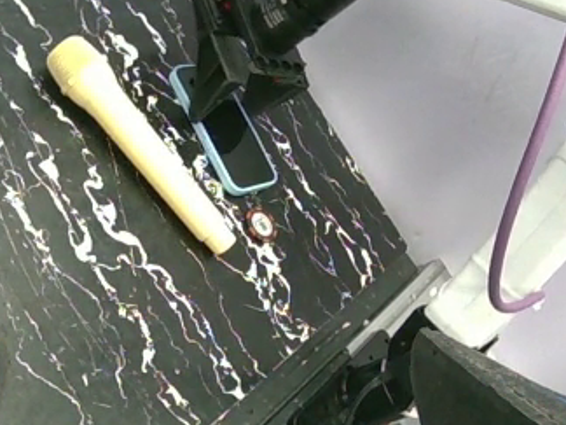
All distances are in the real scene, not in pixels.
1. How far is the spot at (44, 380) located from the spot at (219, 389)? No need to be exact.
Best guess: 16 centimeters.
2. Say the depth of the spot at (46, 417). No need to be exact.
Maybe 46 centimeters.
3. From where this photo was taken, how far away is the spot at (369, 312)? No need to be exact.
Roughly 78 centimeters.
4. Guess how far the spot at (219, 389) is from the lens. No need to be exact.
Roughly 58 centimeters from the viewpoint.
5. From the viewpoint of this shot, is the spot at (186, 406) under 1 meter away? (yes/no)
Yes
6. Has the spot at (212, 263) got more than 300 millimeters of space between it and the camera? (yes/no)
Yes
